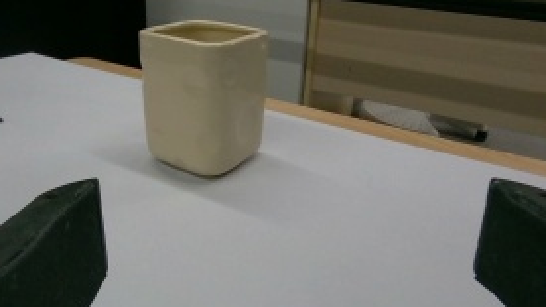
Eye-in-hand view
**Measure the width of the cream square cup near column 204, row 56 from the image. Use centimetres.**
around 9.5 cm

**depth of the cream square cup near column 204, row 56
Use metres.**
around 0.289 m

